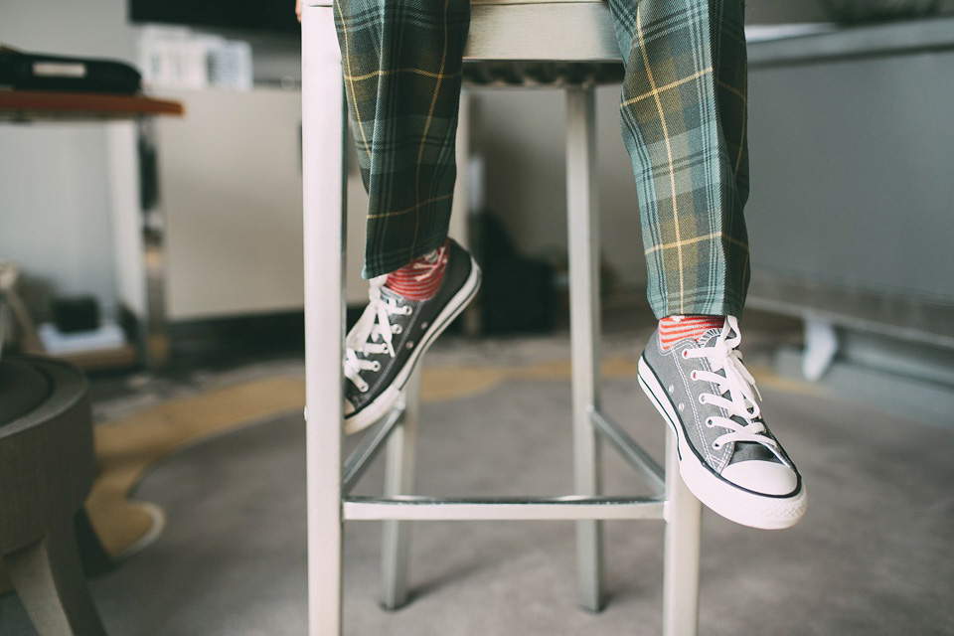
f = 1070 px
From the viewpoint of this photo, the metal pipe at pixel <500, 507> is 117cm away.
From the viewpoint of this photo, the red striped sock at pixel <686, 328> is 111cm away.
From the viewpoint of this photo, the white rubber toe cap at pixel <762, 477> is 101cm away.
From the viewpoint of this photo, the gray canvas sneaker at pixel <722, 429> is 105cm away.
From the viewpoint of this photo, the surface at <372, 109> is 108cm away.
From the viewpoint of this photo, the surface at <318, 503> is 115cm away.
